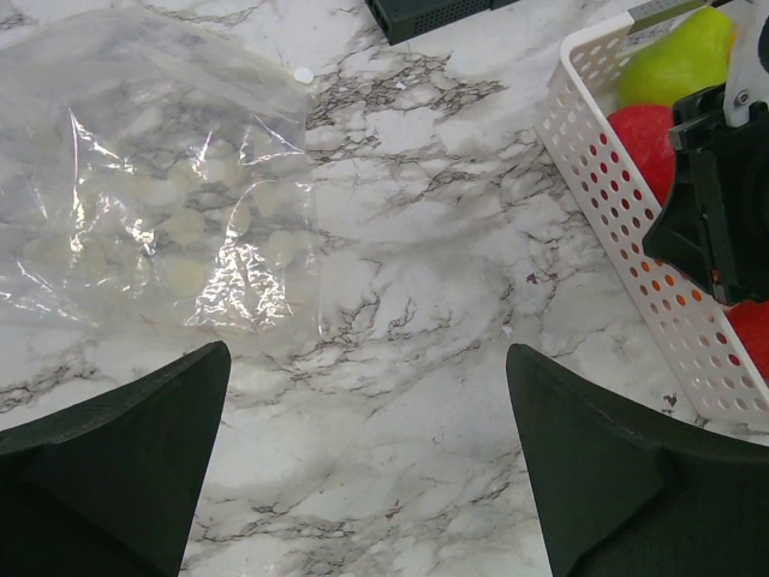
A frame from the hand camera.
**Question:** Mirror this picture across its horizontal midline: is the white basket seen at (709, 360) now left or right of centre?
[A] right
[B] left
**Answer:** A

**Question:** Turned upside down, would this picture show the green pear seen at (687, 60) on the gripper's left?
[A] no
[B] yes
**Answer:** B

**Question:** After a horizontal flip (left swapped with right), which half of the image would the white basket seen at (709, 360) be in, left or right?
[A] left
[B] right
**Answer:** A

